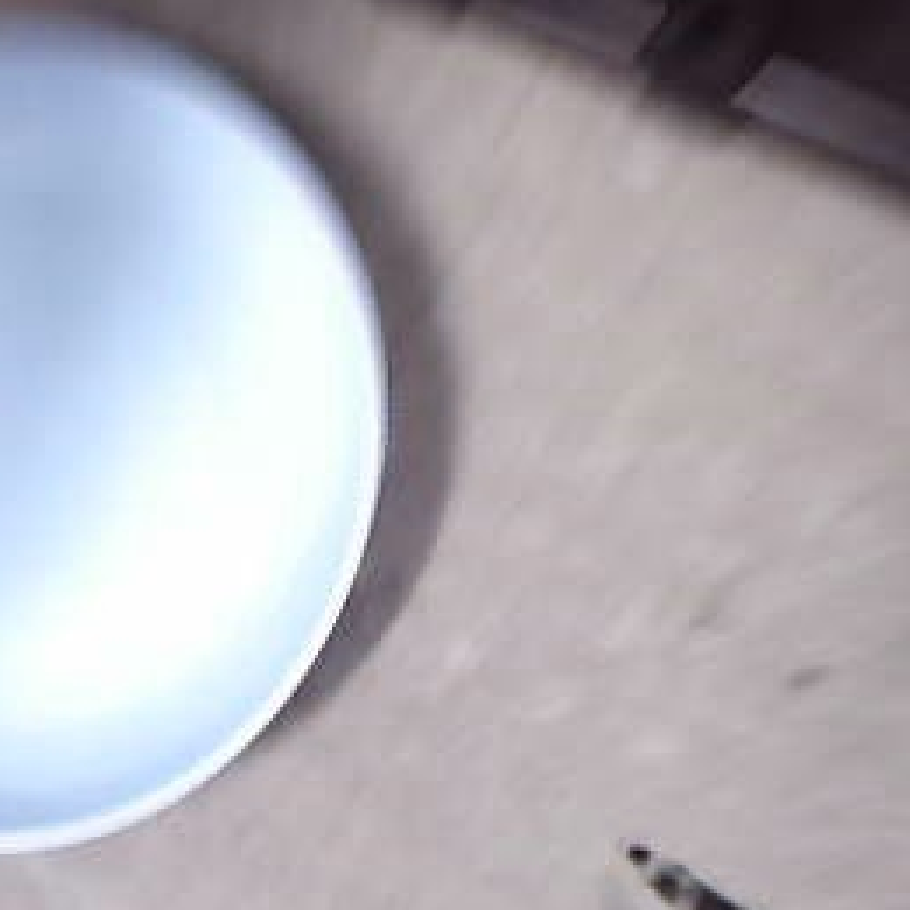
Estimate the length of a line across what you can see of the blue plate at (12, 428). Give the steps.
Actual size ≈ 21.9 cm
Edge pixels: (8, 15), (8, 852)
Apparent size = 852 − 15 = 837 px
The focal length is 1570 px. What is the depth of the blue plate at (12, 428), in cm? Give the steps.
Depth = focal length × actual size ÷ apparent size = 1570 × 21.9 ÷ 837 = 41.1 cm
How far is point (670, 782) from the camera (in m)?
0.353
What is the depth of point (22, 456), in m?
0.402
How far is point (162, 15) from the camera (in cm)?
40.6
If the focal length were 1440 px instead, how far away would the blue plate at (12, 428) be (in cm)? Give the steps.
Depth = focal length × actual size ÷ apparent size = 1440 × 21.9 ÷ 837 = 37.7 cm
